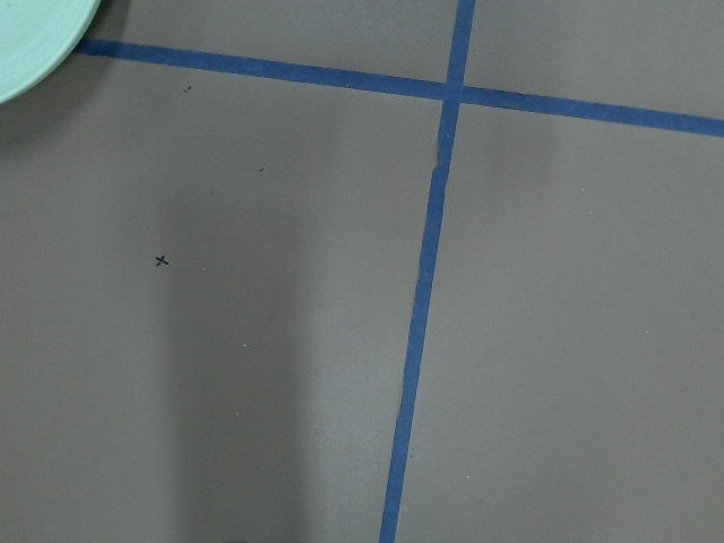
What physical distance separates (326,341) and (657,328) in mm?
210

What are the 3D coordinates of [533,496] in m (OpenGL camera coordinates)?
(0.112, -0.150, -0.345)

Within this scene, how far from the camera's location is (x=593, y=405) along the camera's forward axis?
0.337m

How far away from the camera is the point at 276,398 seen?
1.116 ft

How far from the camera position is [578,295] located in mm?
329

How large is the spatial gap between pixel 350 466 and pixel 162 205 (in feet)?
0.679

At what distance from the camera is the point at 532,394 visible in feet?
1.106

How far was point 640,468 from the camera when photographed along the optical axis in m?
0.342

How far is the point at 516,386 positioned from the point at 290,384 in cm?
14.6

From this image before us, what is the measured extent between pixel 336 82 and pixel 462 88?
0.249ft

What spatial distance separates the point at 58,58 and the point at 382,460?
0.307 metres

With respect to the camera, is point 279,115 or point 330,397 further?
point 330,397

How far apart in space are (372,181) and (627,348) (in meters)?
0.193

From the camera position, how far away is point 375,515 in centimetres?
34.9

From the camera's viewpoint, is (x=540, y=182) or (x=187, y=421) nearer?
(x=540, y=182)

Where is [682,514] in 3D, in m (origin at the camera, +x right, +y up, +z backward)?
(0.212, -0.162, -0.345)

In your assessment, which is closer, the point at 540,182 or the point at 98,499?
the point at 540,182

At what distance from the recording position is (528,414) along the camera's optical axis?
0.339m

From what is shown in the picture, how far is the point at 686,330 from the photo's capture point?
1.085 feet

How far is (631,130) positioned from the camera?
0.316m

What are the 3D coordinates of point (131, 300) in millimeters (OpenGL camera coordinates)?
(-148, -19, -334)
